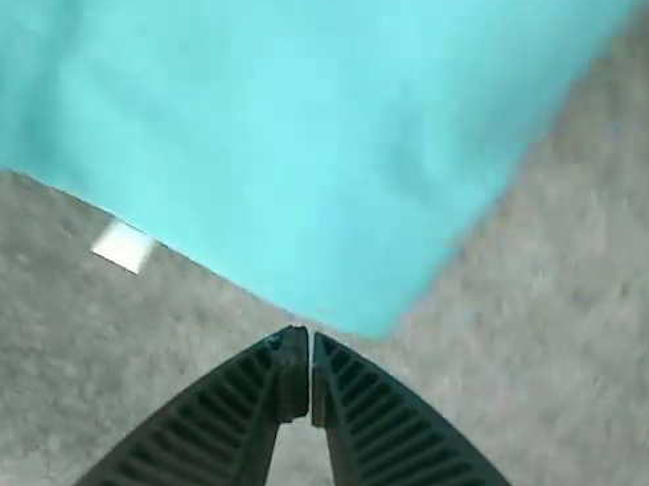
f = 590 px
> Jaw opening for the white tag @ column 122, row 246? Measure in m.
Around 0.018 meters, I'd say.
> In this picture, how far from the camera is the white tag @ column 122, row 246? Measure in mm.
That's 214 millimeters.
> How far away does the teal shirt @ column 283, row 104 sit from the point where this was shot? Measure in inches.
I'd estimate 7.6 inches.
